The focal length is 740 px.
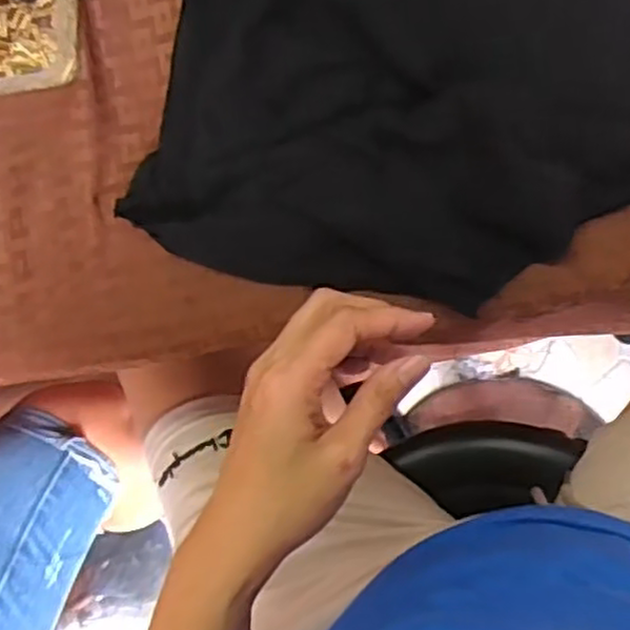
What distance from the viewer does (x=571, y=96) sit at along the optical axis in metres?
0.403

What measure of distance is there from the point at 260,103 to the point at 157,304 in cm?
13.2

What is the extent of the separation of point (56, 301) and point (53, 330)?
0.061ft

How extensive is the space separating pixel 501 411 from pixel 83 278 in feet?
2.368

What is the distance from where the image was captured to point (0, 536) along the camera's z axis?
2.113 ft

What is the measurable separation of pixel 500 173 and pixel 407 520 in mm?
278

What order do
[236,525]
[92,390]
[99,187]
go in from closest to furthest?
1. [236,525]
2. [99,187]
3. [92,390]

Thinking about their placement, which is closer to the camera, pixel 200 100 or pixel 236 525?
pixel 236 525

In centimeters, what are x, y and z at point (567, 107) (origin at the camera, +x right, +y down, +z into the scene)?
(14.2, -11.6, 40.2)

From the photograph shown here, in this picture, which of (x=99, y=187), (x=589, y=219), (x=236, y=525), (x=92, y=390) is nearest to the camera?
(x=236, y=525)

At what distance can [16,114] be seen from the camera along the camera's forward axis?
1.561ft

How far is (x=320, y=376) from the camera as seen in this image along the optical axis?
1.117ft

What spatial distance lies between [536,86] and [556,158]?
0.041 m

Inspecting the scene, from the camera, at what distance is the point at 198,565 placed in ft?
1.099

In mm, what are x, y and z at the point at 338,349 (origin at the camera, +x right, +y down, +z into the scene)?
(12, 16, 346)

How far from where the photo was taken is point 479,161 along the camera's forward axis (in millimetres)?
395

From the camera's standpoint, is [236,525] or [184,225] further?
[184,225]

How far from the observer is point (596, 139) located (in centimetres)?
40.3

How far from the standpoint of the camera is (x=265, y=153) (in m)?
0.429

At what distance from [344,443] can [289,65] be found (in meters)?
0.228

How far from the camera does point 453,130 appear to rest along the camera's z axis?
0.395 metres

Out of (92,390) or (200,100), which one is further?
(92,390)

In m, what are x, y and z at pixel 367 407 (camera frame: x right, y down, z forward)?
(0.026, 0.044, 0.352)
